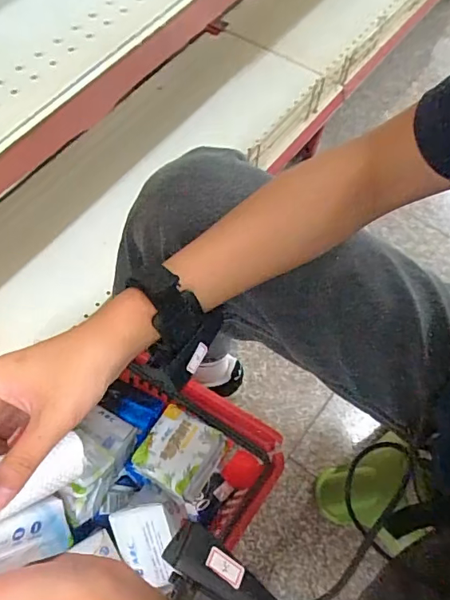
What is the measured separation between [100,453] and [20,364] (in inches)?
13.96

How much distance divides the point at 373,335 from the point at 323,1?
2.723ft

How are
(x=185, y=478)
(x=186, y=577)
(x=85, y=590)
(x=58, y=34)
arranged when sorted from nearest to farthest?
(x=85, y=590) < (x=186, y=577) < (x=58, y=34) < (x=185, y=478)

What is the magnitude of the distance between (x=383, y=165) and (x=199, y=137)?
59.1 cm

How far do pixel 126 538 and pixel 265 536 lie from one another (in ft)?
0.890

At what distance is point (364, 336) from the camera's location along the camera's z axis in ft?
1.570

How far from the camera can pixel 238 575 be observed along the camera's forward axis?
0.894 feet

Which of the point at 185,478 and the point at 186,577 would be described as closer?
the point at 186,577

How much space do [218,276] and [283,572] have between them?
1.905 feet

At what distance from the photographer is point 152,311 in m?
0.313

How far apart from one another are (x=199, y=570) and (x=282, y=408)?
0.584m

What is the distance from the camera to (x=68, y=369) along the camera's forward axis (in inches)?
10.81

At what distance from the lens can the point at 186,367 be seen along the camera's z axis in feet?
1.195

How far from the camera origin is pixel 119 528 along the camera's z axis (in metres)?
0.559

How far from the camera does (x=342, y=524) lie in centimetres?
75.6

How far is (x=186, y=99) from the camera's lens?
3.038 ft

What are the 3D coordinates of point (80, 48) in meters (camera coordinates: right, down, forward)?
(-0.142, -0.236, 0.461)

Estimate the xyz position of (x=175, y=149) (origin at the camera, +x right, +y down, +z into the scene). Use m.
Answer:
(-0.096, -0.258, 0.864)

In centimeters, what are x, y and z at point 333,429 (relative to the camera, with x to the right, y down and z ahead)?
(18.0, 23.3, 83.3)

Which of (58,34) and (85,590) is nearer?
(85,590)

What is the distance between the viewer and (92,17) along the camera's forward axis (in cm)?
47.7

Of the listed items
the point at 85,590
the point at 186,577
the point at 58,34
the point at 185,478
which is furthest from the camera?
the point at 185,478
